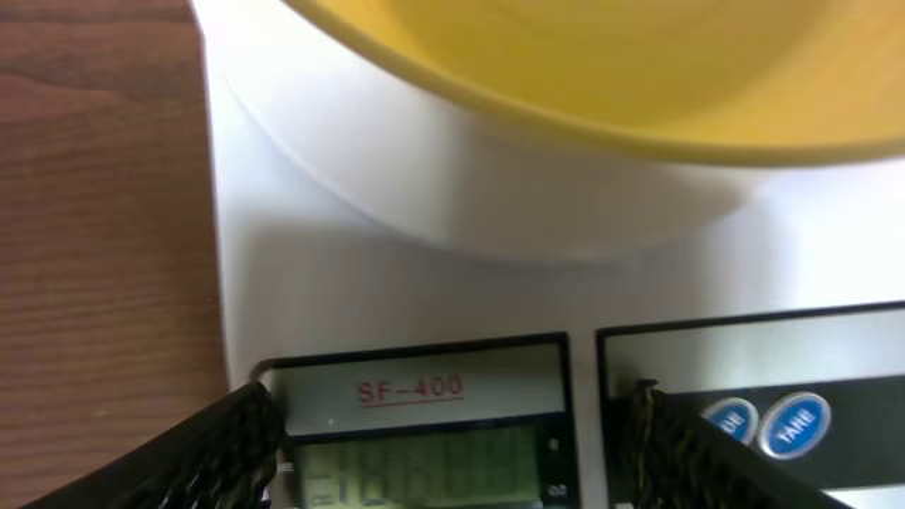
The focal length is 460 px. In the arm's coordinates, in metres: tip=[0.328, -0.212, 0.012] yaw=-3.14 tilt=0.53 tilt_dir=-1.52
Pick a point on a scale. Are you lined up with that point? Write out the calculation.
Scale: at (426, 269)
Spot straight below the gripper: (452, 415)
Error right in the image ≈ -0.006 m
Error up in the image ≈ 0.031 m
Image right, in the arm's axes = (cos(yaw), sin(yaw)) = (cos(-3.14), sin(-3.14)) = (-1.000, -0.002)
Image up, in the arm's axes = (-sin(yaw), cos(yaw)) = (0.002, -1.000)
Move = error right × image right + error up × image up = -0.006 × (-1.000, -0.002) + 0.031 × (0.002, -1.000) = (0.006, -0.031) m
Goal = tip + move = (0.328, -0.212) + (0.006, -0.031) = (0.334, -0.243) m
Distance to move = √(0.006² + (-0.031)²) = 0.032 m
Lined up (within 0.02 m)? 0.032 ≥ 0.02, so no
